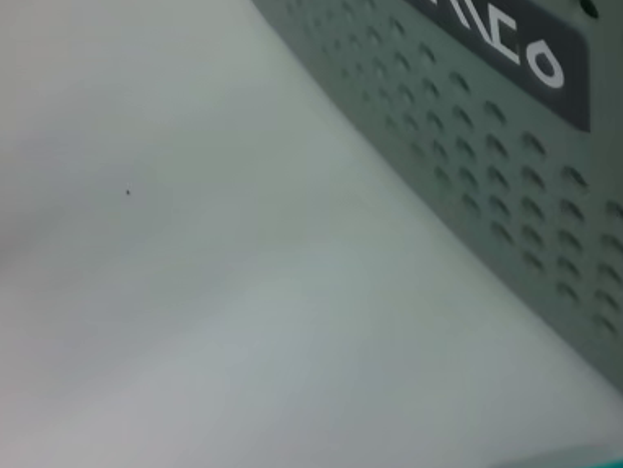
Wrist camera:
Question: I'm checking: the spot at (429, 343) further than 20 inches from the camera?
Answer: No

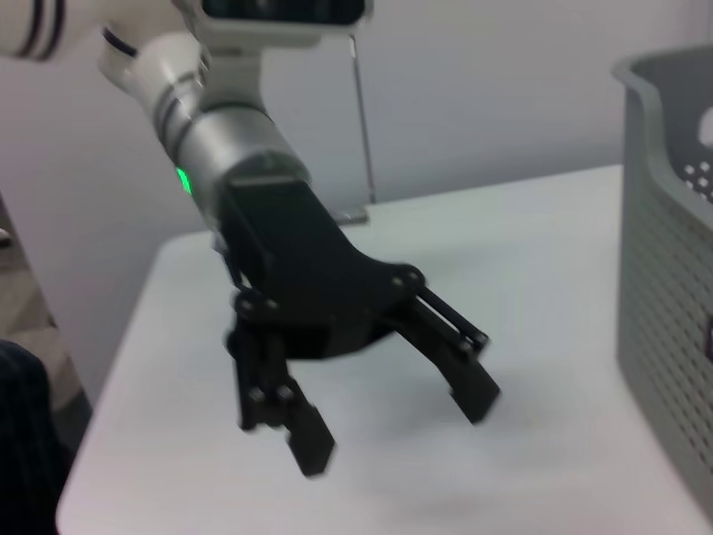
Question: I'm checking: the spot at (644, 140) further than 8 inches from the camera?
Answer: Yes

